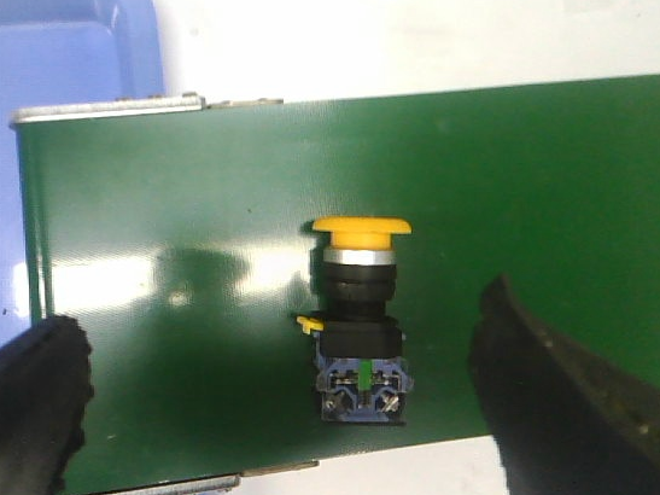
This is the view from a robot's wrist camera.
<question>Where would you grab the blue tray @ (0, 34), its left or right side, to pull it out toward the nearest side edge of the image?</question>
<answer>left</answer>
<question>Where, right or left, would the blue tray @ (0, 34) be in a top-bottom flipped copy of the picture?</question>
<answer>left</answer>
